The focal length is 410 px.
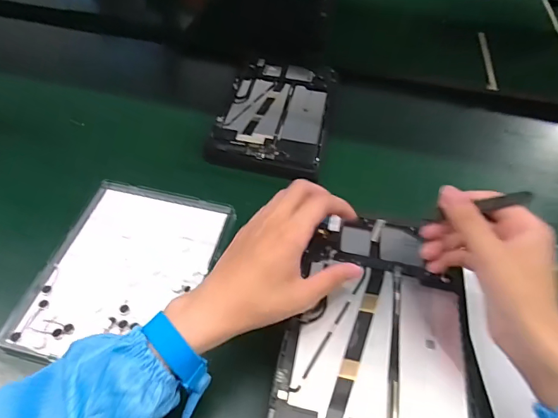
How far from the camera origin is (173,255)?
43.3 centimetres

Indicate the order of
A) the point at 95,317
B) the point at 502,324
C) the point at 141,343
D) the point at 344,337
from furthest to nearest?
the point at 95,317, the point at 344,337, the point at 502,324, the point at 141,343

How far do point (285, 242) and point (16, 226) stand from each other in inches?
14.13

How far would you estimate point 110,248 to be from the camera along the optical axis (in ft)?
1.43

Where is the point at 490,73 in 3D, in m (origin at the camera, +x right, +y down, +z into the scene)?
(0.354, -0.228, 0.706)

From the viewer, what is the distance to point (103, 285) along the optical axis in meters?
0.40

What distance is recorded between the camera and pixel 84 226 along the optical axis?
451 mm

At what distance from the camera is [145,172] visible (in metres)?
0.65

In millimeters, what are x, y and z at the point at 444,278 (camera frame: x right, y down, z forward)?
(149, 63, 377)

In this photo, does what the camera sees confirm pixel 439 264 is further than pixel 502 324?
Yes

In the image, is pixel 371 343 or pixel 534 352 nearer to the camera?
pixel 534 352

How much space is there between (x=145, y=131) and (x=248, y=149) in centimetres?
22.0

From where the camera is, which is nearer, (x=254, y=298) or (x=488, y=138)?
(x=254, y=298)

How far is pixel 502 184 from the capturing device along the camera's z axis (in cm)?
75.8

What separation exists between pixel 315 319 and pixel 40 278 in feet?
0.91

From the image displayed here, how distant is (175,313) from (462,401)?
226 millimetres

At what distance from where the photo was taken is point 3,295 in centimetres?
41.5

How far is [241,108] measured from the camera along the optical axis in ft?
1.95

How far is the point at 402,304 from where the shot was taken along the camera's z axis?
363 millimetres

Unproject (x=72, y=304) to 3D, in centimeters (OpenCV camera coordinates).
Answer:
(-20.3, 9.3, 38.7)

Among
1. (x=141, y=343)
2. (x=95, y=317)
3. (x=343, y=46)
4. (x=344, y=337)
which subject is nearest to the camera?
(x=141, y=343)

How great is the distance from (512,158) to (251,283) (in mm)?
636
